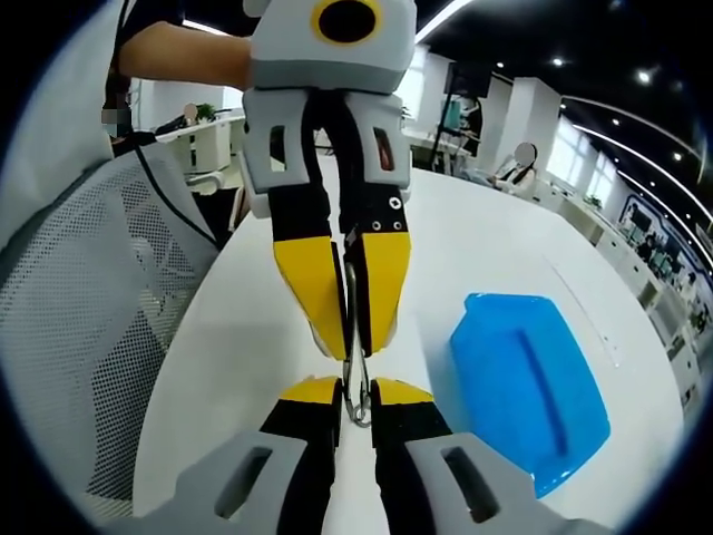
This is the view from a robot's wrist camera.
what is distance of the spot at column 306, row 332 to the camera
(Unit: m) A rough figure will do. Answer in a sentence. The camera is separated from the spot at column 306, row 332 by 0.19 m.
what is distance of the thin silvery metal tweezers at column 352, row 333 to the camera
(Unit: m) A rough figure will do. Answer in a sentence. The camera is separated from the thin silvery metal tweezers at column 352, row 333 by 0.09 m.
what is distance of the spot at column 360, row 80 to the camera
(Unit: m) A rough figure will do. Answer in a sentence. The camera is separated from the spot at column 360, row 80 by 0.09 m.
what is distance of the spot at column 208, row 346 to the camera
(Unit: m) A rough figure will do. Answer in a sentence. The camera is separated from the spot at column 208, row 346 by 0.16 m.
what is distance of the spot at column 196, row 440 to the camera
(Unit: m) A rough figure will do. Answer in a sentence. The camera is separated from the spot at column 196, row 440 by 0.10 m.
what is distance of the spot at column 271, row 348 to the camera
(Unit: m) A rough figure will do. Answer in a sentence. The camera is separated from the spot at column 271, row 348 by 0.17 m.
